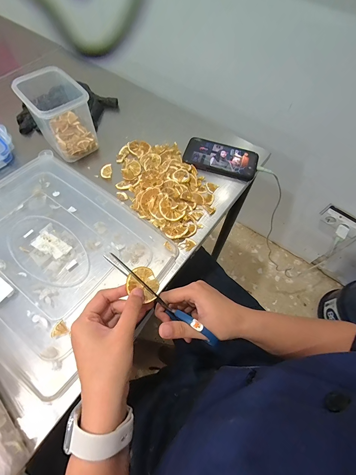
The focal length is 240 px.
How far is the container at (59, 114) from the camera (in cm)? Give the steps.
Edges: (36, 70), (92, 153)
Physical size across the view ~ 19.5 cm
Apparent size = sqrt((92 - 36)**2 + (153 - 70)**2) = 100 px
Depth = focal length * physical size / apparent size = 240 * 19.5 / 100 = 46.8 cm
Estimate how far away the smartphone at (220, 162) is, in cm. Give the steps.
Edges: (185, 149), (256, 168)
Physical size across the view ~ 15.7 cm
Apparent size = sqrt((256 - 185)**2 + (168 - 149)**2) = 73 px
Depth = focal length * physical size / apparent size = 240 * 15.7 / 73 = 51.6 cm
